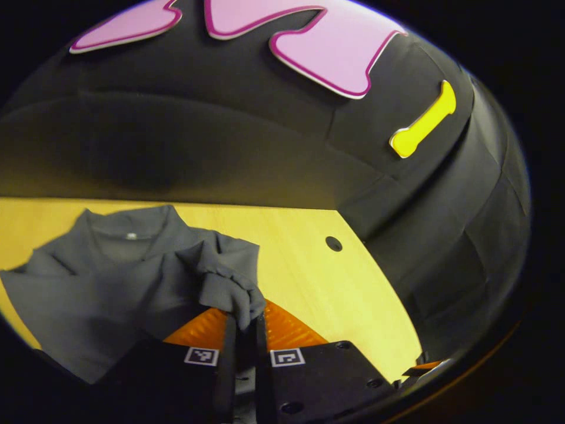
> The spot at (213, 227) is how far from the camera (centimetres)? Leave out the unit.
31.0
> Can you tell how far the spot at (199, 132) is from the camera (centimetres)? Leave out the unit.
18.1
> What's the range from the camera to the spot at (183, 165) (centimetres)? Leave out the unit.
21.8
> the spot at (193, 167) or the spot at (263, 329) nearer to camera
spot at (263, 329)
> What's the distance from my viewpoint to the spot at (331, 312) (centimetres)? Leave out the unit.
28.7
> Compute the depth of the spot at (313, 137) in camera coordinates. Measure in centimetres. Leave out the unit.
24.1
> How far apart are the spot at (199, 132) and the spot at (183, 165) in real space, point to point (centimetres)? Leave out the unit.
6.2
